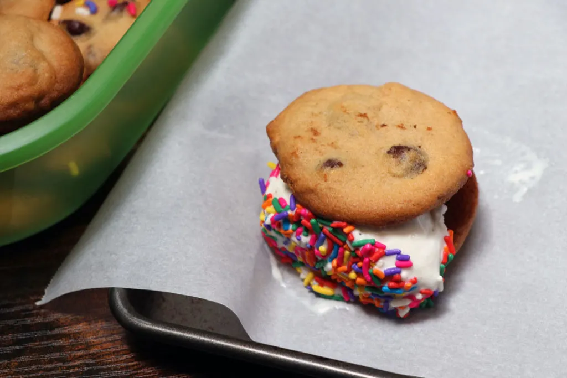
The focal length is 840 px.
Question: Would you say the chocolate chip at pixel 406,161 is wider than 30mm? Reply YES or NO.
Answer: NO

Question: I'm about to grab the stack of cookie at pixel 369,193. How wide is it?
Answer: approx. 69mm

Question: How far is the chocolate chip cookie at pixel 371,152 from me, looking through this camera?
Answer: approx. 272mm

